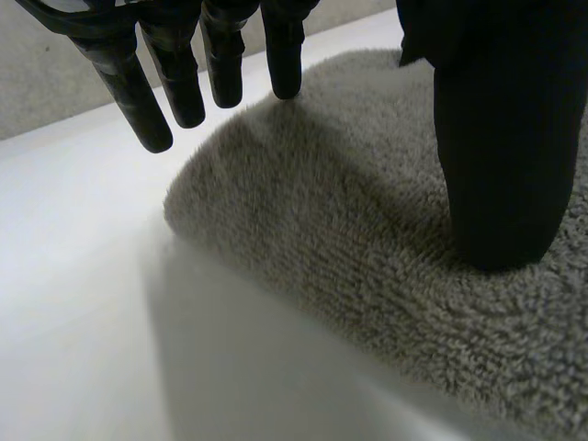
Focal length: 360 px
<question>From this vantage point, how far off is the point at <61, 55>? [inches] Answer in a sentence.</question>
<answer>The estimated depth of the point at <61, 55> from the camera is 21.4 in.</answer>
<question>camera to the point at <31, 84> distance pls
[inches] Answer in a sentence.</question>
<answer>The camera's distance to the point at <31, 84> comes out to 21.4 in.</answer>
